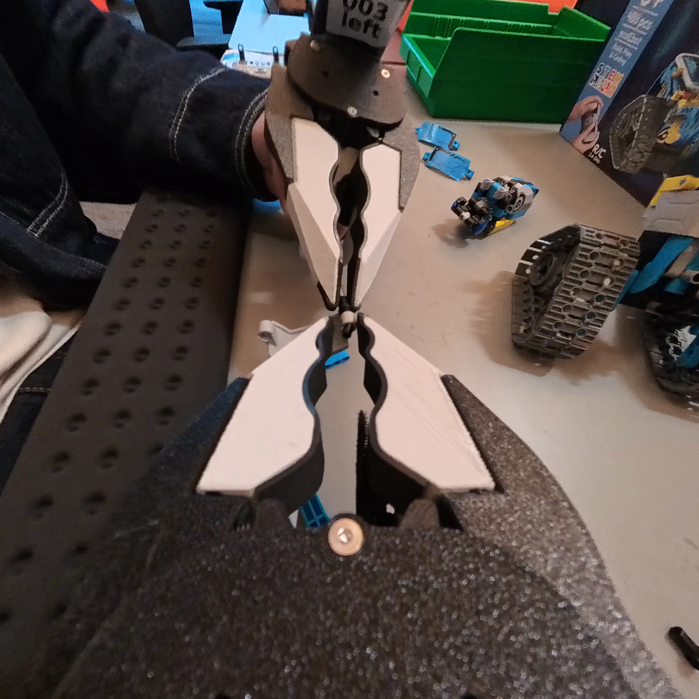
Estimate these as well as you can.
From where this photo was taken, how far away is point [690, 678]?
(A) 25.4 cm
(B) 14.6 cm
B
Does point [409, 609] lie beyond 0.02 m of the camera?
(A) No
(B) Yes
B
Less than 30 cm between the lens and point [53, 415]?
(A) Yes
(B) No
A
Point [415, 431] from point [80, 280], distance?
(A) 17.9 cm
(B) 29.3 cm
B
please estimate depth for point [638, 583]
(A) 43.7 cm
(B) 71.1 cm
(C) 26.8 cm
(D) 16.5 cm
D
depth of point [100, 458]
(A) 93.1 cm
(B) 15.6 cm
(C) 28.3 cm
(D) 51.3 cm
B
